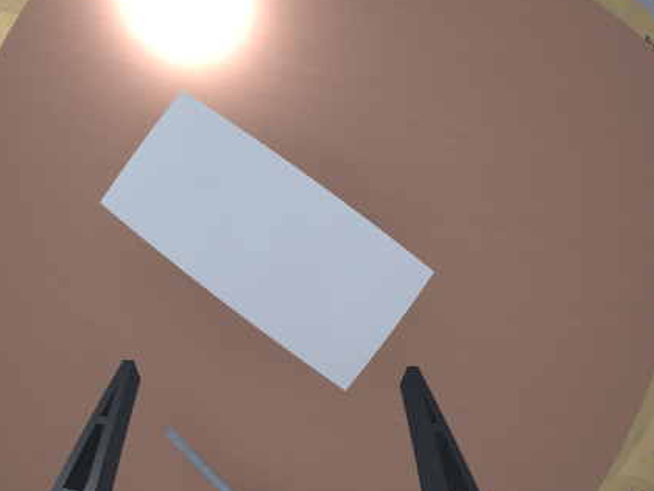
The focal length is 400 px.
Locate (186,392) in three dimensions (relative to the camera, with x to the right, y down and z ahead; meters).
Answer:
(-0.046, 0.050, 0.121)

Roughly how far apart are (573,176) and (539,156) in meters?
0.02

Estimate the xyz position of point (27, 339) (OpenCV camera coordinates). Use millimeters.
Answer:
(-112, 36, 116)

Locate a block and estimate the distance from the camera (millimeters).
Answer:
[267, 239], 85 millimeters

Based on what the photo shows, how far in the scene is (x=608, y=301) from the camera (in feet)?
0.45

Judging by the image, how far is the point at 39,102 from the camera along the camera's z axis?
119mm

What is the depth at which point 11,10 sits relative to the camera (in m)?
0.12

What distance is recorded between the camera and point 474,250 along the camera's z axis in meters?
0.13

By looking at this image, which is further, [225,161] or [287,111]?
[287,111]

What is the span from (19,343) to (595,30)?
28.6 centimetres

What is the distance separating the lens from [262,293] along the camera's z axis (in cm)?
8.5

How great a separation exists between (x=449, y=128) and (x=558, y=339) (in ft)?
0.29

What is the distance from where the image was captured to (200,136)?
0.278 ft

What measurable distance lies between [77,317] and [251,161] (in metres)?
0.09

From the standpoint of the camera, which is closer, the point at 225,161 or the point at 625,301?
the point at 225,161

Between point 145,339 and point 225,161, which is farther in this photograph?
point 145,339

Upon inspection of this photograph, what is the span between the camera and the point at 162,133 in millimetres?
84

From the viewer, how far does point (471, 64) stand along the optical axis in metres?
0.13
